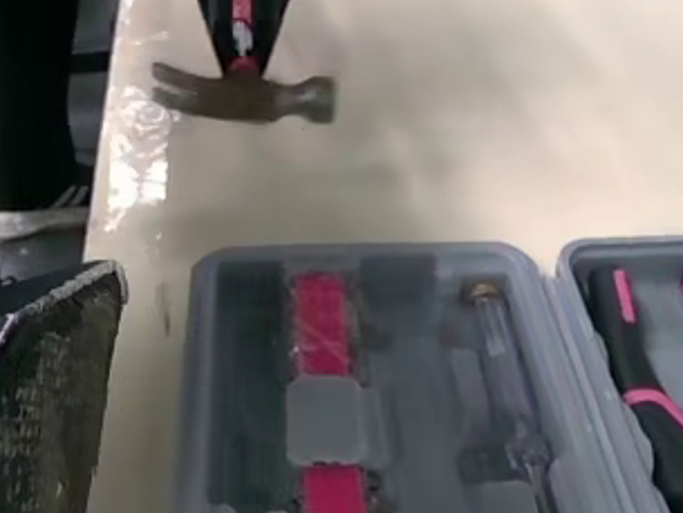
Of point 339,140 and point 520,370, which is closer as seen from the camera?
point 520,370

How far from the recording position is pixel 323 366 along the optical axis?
27.0cm

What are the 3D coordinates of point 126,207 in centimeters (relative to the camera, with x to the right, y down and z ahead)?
(-8.8, -2.0, 35.8)

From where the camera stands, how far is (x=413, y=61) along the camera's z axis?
17.62 inches

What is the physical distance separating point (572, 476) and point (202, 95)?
0.26 m

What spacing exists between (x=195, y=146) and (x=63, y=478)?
31.7cm

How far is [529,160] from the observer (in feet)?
1.28

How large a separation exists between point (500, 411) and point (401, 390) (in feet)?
0.10

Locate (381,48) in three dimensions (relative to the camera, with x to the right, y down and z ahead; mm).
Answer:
(21, -109, 456)

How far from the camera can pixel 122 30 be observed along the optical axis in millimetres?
464

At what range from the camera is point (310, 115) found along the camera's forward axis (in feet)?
1.33

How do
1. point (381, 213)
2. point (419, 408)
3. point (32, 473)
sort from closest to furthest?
point (32, 473)
point (419, 408)
point (381, 213)

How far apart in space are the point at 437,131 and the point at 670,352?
0.522 ft

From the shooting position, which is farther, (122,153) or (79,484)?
(122,153)

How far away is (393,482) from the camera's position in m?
0.24

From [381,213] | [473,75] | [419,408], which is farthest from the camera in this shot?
[473,75]

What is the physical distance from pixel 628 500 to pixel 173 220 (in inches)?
7.92

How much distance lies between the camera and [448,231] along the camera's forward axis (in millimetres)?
352

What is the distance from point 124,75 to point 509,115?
18.9cm

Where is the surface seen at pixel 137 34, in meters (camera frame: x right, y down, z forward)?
(-0.108, -0.118, 0.462)

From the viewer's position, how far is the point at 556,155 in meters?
0.39

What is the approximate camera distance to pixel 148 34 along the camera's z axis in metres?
0.46
